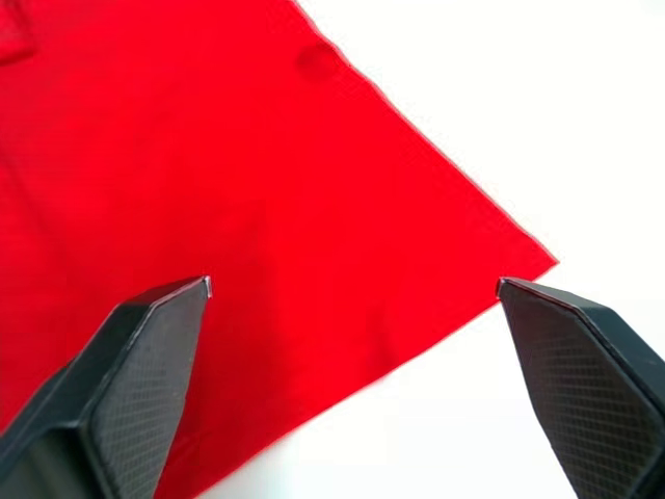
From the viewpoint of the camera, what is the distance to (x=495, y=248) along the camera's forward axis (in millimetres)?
196

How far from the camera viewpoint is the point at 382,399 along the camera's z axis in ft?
0.523

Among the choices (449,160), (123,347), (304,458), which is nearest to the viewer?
(123,347)

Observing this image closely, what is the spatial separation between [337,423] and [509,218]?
0.130 m

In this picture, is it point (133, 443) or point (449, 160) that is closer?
point (133, 443)

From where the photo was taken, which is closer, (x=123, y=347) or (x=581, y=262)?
(x=123, y=347)

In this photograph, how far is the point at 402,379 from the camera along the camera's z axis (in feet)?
0.536

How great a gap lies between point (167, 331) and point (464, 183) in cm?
18.1

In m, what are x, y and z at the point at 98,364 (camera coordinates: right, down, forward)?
(-0.035, 0.017, 0.059)

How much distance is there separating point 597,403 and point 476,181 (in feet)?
0.564

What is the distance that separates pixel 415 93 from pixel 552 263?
0.441 ft

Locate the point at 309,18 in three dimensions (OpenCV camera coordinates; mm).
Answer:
(-19, -167, 298)

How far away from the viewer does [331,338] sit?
0.168 meters

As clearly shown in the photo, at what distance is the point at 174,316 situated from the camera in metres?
0.078

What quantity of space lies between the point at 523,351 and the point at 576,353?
20 millimetres

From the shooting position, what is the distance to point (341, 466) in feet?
0.481

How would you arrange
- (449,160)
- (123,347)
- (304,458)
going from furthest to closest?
(449,160) > (304,458) > (123,347)

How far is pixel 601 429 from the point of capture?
64 mm

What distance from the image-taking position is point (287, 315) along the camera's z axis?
17.1 centimetres

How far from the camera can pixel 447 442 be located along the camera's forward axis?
14.9 centimetres

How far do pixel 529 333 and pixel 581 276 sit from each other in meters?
0.129

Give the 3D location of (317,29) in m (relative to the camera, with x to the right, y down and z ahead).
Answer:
(-0.013, -0.155, 0.291)
